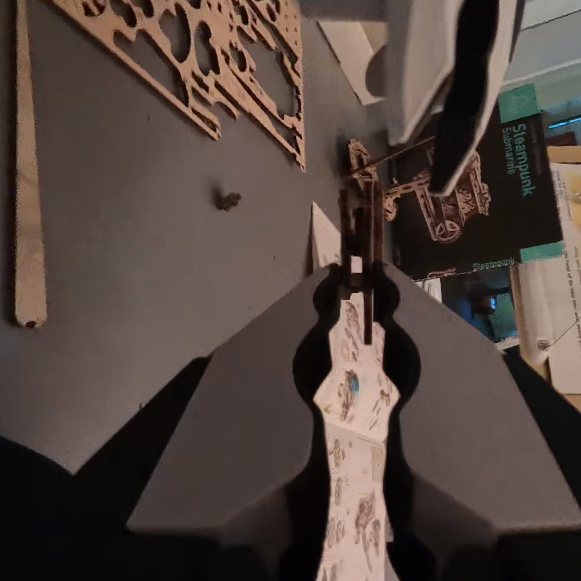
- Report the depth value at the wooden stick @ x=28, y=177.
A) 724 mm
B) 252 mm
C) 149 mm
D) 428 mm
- C)
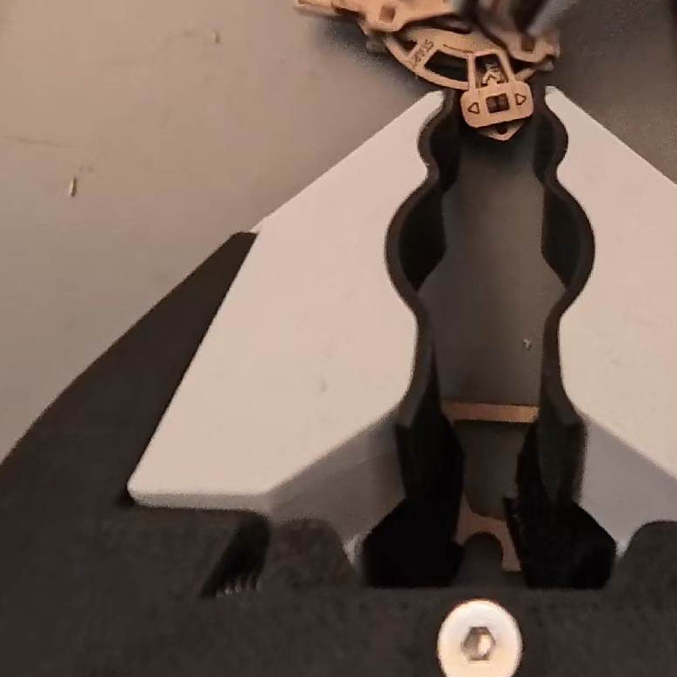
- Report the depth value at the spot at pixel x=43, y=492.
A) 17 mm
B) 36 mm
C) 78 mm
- C)
